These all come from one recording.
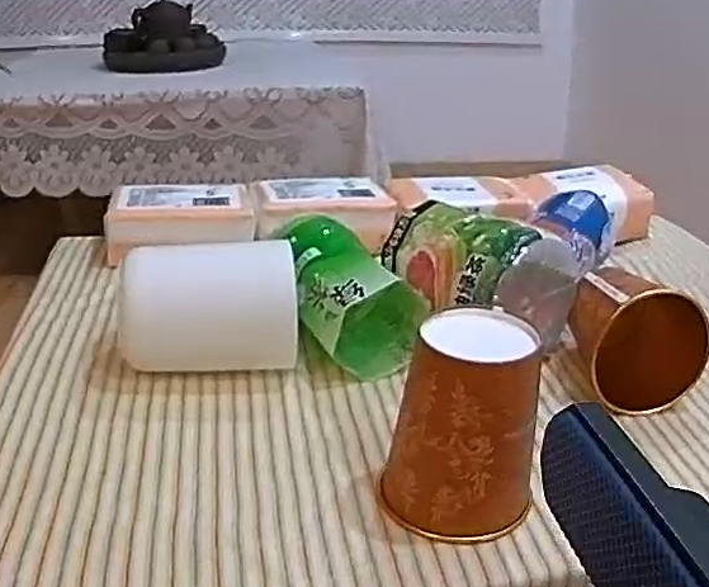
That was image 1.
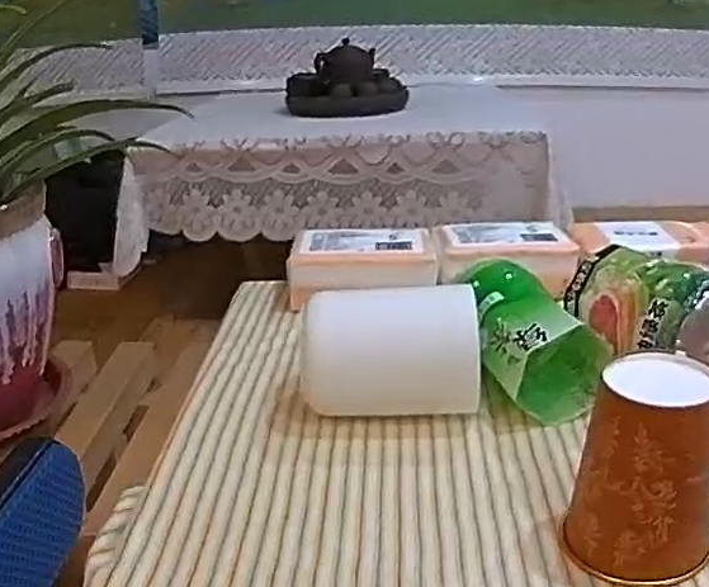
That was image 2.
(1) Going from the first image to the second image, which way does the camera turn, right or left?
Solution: Left.
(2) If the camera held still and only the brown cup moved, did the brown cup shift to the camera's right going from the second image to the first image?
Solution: No.
